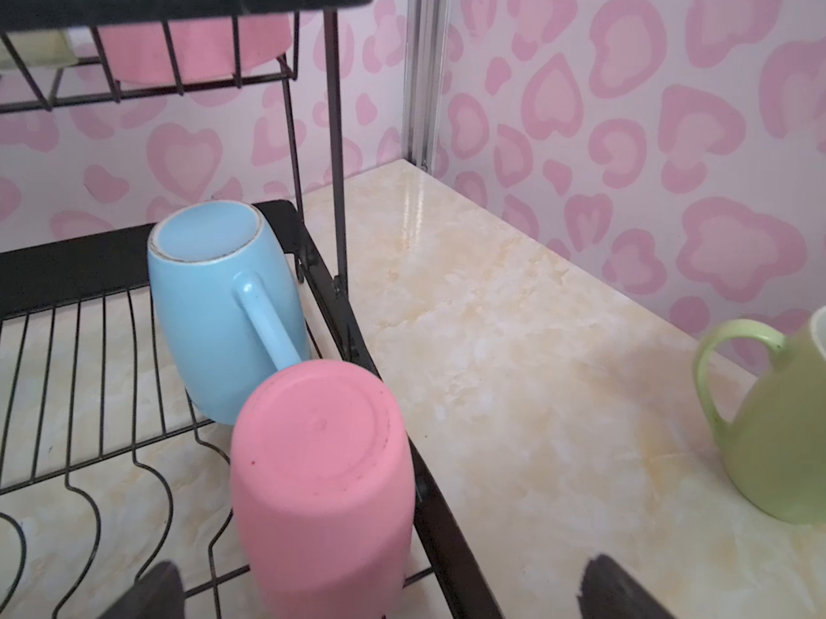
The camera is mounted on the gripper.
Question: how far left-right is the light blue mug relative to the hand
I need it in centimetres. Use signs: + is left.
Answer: 7.6

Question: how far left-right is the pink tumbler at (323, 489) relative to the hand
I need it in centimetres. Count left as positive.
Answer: 1.8

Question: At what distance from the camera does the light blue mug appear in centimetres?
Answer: 21.0

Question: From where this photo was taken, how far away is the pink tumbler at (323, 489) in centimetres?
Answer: 13.6

